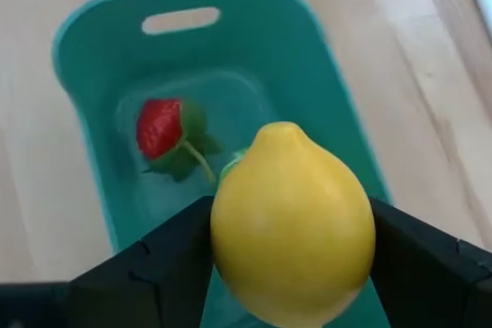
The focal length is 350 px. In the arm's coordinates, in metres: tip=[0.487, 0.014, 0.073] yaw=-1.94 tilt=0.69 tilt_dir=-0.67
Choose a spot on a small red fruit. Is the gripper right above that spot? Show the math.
Small red fruit: at (159, 128)
Going straight down, the gripper lands at: (291, 214)
Error right in the image ≈ -0.045 m
Error up in the image ≈ 0.042 m
Image right, in the arm's axes = (cos(yaw), sin(yaw)) = (cos(-1.94), sin(-1.94)) = (-0.361, -0.933)
Image up, in the arm's axes = (-sin(yaw), cos(yaw)) = (0.933, -0.361)
Move = error right × image right + error up × image up = -0.045 × (-0.361, -0.933) + 0.042 × (0.933, -0.361) = (0.055, 0.027) m
Goal = tip + move = (0.487, 0.014) + (0.055, 0.027) = (0.542, 0.041) m
Distance to move = √(0.055² + 0.027²) = 0.061 m
Lined up (within 0.02 m)? 0.061 ≥ 0.02, so no
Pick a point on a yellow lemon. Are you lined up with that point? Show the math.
Yellow lemon: at (291, 239)
Going straight down, the gripper lands at: (291, 214)
Error right in the image ≈ -0.008 m
Error up in the image ≈ -0.009 m
Image right, in the arm's axes = (cos(yaw), sin(yaw)) = (cos(-1.94), sin(-1.94)) = (-0.361, -0.933)
Image up, in the arm's axes = (-sin(yaw), cos(yaw)) = (0.933, -0.361)
Move = error right × image right + error up × image up = -0.008 × (-0.361, -0.933) + (-0.009) × (0.933, -0.361) = (-0.006, 0.011) m
Goal = tip + move = (0.487, 0.014) + (-0.006, 0.011) = (0.481, 0.025) m
Distance to move = √((-0.006)² + 0.011²) = 0.013 m
Lined up (within 0.02 m)? 0.013 < 0.02, so yes
